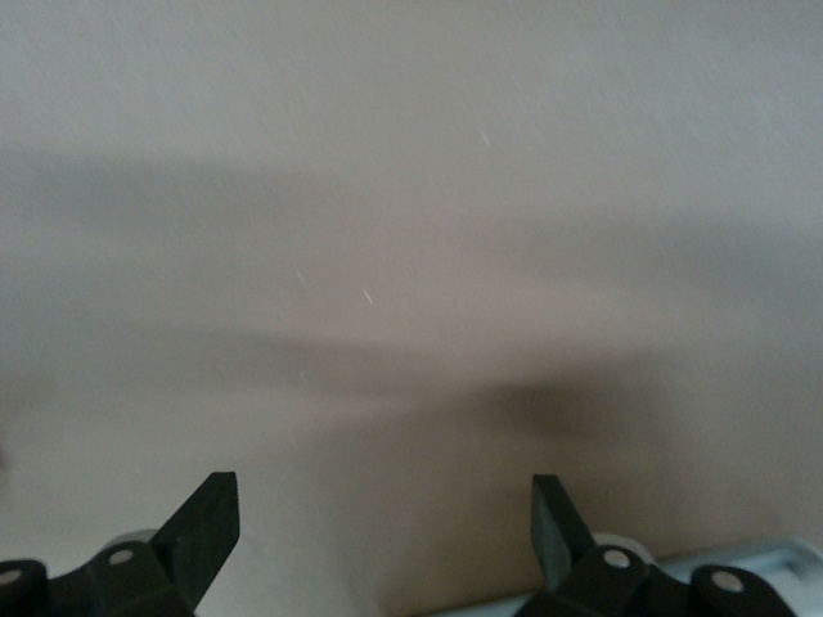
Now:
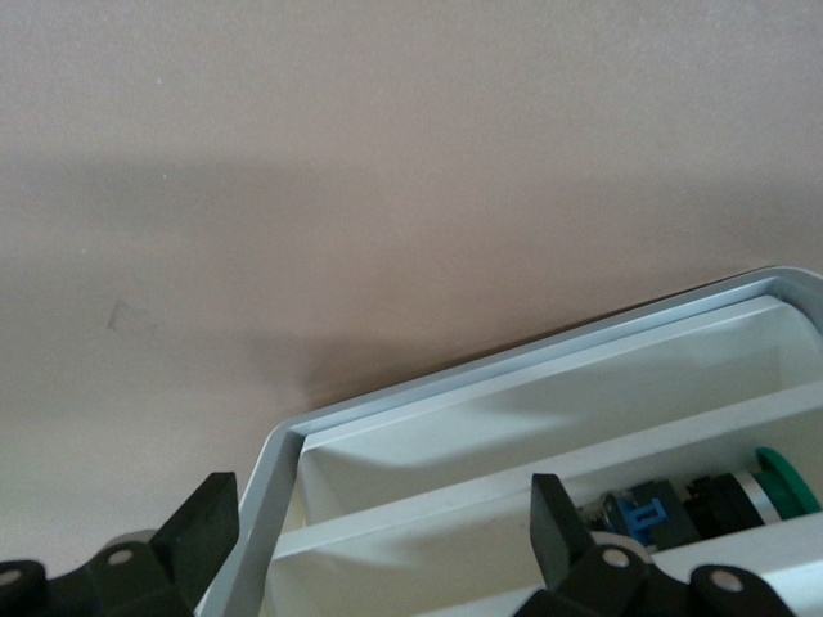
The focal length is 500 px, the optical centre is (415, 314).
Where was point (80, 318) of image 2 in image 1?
hidden
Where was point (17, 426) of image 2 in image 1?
out of view
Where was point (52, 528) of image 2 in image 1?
out of view
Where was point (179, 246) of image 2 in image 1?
[294, 490]
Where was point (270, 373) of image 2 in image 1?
[354, 589]
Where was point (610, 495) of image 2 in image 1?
out of view
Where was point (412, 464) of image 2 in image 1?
out of view
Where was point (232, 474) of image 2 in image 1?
on the gripper
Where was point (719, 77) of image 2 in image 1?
[747, 403]
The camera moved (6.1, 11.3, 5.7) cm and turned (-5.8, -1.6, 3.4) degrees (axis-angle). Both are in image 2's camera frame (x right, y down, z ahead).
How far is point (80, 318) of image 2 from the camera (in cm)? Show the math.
Same point in image 1: hidden, so can't triangulate
Estimated depth ≈ 26.8 cm
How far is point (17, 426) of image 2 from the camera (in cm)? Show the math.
Same point in image 1: out of view, so can't triangulate
Estimated depth ≈ 29.9 cm
